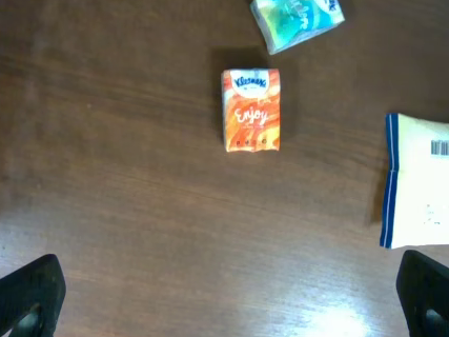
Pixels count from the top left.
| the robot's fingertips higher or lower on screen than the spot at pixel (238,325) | higher |
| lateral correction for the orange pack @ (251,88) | right |
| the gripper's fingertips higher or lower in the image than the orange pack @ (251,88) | lower |
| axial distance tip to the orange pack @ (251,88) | 230 mm |
